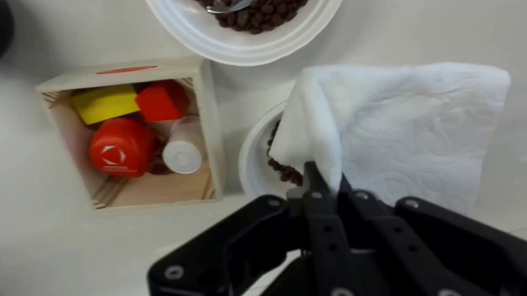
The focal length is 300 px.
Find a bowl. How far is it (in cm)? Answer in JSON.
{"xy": [233, 47], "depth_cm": 23.9}
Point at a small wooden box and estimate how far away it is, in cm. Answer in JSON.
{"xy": [116, 192], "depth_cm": 31.4}
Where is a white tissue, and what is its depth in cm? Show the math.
Position in the image: (392, 126)
Opposite edges: (282, 117), (489, 140)
Size in pixels = √((489 − 282)² + (140 − 117)²) = 208 px
True size ≈ 12.1 cm
Distance = focal length × true size ÷ size in pixels = 300 × 12.1 ÷ 208 = 17.5 cm
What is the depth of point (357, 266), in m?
0.089
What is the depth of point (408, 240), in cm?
9.2
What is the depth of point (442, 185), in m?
0.184
